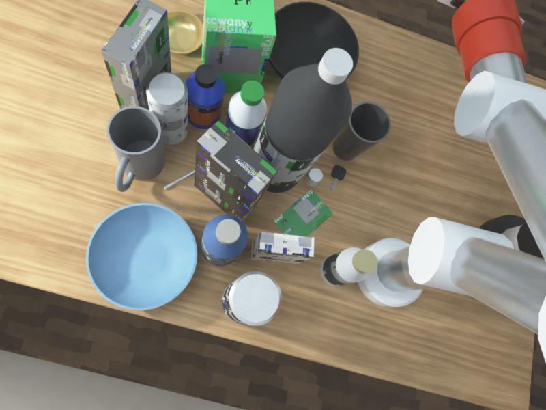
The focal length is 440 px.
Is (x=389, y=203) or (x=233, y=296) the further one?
(x=389, y=203)

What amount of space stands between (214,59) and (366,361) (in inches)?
19.82

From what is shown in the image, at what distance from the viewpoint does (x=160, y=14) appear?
0.530m

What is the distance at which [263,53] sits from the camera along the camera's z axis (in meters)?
0.622

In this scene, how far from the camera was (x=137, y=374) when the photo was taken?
1.367 m

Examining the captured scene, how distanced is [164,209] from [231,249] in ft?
0.425

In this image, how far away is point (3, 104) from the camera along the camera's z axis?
65.5cm

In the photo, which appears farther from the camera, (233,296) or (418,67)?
(418,67)

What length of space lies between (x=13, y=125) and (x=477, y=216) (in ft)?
2.512

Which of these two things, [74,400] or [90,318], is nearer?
[74,400]

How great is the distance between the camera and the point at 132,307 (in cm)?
58.3

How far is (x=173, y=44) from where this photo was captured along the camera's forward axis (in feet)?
2.383

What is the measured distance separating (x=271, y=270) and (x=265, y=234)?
10.1 cm

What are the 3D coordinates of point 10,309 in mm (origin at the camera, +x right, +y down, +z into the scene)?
(-811, 321, 1344)

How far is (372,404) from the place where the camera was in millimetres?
1479

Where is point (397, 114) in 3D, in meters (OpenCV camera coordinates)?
(0.223, -0.162, 0.780)

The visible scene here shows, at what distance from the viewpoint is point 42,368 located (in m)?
1.204

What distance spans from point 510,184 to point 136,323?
4.080 feet

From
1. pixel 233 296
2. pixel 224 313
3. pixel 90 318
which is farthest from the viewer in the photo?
pixel 90 318

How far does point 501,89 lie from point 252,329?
0.454 metres

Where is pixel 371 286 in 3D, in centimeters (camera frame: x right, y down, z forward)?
(14.9, 12.3, 65.7)

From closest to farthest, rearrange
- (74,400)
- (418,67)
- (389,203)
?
(389,203)
(418,67)
(74,400)

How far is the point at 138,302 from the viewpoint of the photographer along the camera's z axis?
1.966 ft
